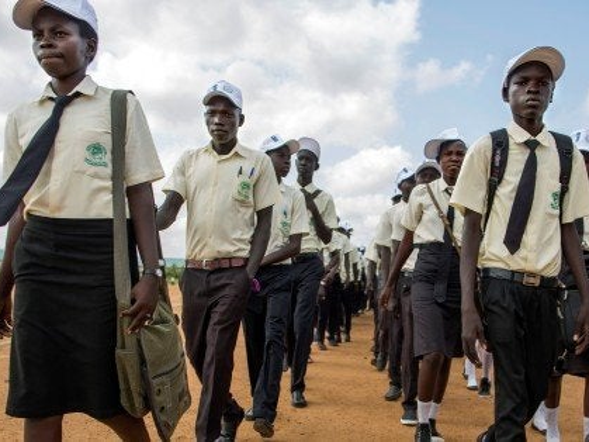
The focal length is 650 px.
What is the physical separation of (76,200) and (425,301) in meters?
3.20

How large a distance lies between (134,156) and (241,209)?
1.81 metres

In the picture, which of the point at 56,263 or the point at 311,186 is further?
the point at 311,186

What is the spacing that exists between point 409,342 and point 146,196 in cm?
366

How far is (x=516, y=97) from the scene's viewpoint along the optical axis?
3694 millimetres

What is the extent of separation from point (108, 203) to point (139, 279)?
39 centimetres

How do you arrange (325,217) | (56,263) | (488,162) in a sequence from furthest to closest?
(325,217)
(488,162)
(56,263)

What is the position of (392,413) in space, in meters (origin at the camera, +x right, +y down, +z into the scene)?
(1.01, 1.98, 6.68)

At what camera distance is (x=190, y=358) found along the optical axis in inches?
191

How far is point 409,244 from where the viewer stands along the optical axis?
19.5 feet

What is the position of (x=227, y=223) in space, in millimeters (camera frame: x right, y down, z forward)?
(-489, 16, 4839)

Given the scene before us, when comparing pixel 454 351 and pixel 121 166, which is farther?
pixel 454 351

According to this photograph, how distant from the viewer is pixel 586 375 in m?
4.65

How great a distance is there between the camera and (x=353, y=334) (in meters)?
16.7

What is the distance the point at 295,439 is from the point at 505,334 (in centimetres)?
272

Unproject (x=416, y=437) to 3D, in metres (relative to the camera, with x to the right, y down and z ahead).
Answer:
(0.97, 1.72, 5.15)

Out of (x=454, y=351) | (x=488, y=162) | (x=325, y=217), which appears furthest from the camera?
(x=325, y=217)

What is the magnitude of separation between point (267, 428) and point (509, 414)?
2507mm

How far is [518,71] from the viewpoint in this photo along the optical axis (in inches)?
145

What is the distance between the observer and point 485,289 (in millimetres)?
3507

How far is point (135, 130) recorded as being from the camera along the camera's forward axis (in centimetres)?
319

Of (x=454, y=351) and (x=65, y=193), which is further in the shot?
(x=454, y=351)

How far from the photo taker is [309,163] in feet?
28.1
